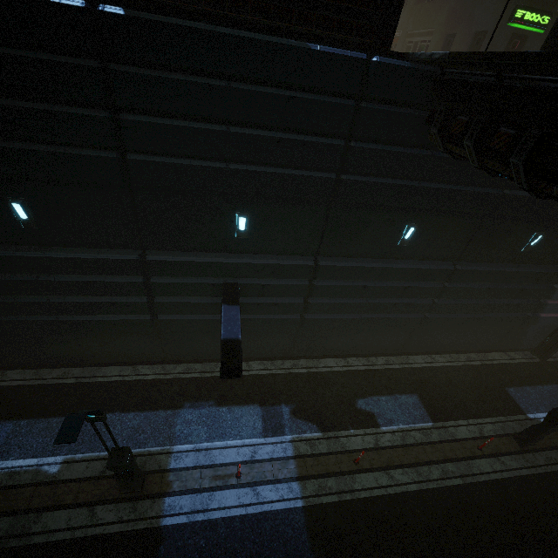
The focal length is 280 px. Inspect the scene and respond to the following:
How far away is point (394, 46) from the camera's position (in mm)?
26203

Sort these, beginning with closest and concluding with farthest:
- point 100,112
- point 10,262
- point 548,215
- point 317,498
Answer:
1. point 100,112
2. point 10,262
3. point 317,498
4. point 548,215

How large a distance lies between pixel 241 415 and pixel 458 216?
37.0ft

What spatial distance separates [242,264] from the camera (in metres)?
9.82

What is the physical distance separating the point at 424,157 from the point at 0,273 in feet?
44.6

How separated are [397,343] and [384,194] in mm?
8766

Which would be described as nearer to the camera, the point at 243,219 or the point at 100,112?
the point at 100,112

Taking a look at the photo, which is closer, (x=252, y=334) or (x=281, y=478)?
(x=281, y=478)

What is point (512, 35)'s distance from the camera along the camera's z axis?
16172mm

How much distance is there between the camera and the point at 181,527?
851 cm

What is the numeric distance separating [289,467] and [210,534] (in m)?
3.09

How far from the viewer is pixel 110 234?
8680 millimetres

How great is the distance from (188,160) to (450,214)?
893 cm

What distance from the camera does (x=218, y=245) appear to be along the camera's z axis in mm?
9453

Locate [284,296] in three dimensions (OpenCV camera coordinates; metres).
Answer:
(0.22, 0.71, 11.07)

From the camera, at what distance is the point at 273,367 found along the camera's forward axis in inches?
527

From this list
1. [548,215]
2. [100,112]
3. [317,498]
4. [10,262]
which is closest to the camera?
[100,112]

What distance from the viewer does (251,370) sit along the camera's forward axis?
13086 mm

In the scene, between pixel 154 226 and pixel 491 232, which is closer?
pixel 154 226

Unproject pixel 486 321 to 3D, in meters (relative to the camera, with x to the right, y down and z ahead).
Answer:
(10.45, 2.13, 14.02)

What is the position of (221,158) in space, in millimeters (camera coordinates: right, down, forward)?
(-1572, -3273, 7562)

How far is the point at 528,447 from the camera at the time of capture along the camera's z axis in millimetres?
11945

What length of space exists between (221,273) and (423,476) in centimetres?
1072
